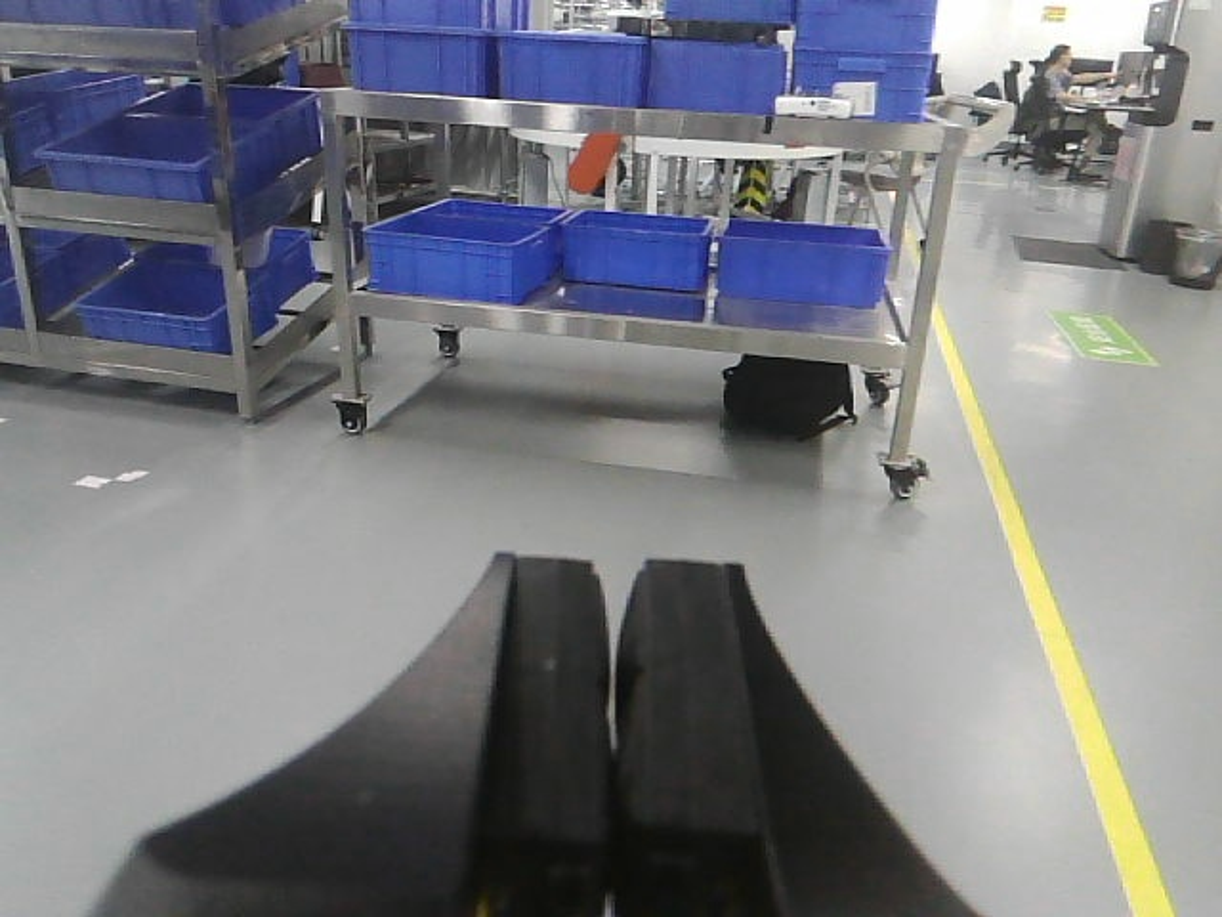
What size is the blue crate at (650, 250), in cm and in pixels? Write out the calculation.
Actual size ≈ 39.3 cm
Edges: (564, 244), (707, 255)
Apparent size = √((707 - 564)² + (255 - 244)²) = 143 px
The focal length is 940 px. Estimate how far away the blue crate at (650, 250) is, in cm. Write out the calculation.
Distance = focal length × actual size / apparent size = 940 × 39.3 / 143 = 258.3 cm
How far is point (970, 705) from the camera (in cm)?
154.9
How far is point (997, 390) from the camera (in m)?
3.000
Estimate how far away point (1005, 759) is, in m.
1.437
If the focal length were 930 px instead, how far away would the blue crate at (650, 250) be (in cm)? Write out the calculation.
Distance = focal length × actual size / apparent size = 930 × 39.3 / 143 = 255.6 cm
